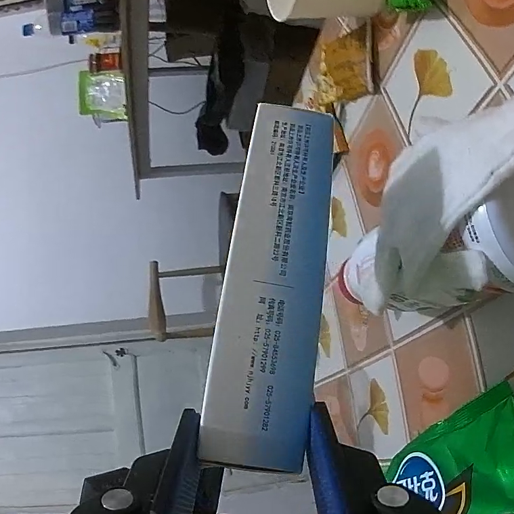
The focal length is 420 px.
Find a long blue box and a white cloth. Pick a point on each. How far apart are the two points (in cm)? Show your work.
Long blue box: at (276, 278), depth ≈ 12.3 cm
White cloth: at (493, 143), depth ≈ 12.1 cm
Offset across the image ≈ 9.4 cm
Depth offset = 12.3 - 12.1 = 0.2 cm
Total distance = √(offset across the image² + depth offset²) = √(9.4² + 0.2²) = 9.4 cm
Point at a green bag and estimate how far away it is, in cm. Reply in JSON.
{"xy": [466, 468], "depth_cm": 20.1}
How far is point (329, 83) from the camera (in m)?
0.349
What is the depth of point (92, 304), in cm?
173.0
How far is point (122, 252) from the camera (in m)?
1.801
